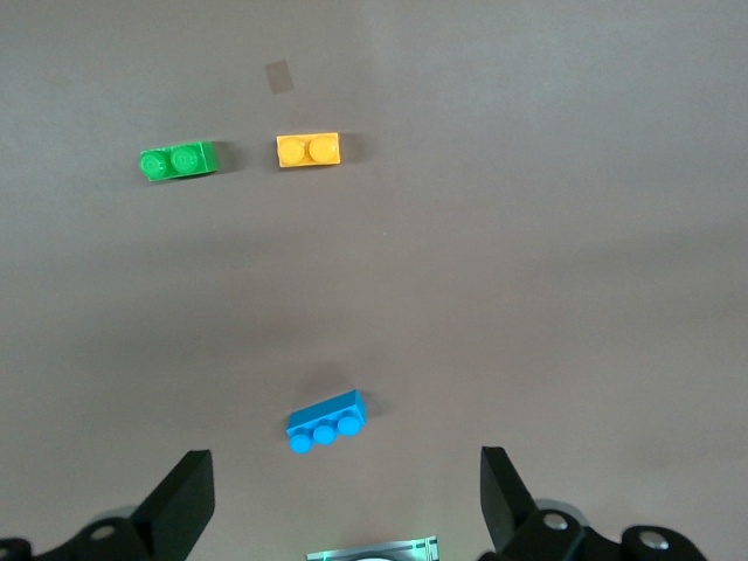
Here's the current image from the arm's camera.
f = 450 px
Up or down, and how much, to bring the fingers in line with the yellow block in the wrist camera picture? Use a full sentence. According to the wrist camera, the yellow block sits relative to the claw's center line at 7 inches up.
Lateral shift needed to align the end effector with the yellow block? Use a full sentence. Centering the tool tip on the yellow block calls for a sideways translation of 3 inches to the left.
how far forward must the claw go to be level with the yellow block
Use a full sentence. Projected onto the approach axis, the distance from the fingertips to the yellow block comes to 12 inches.
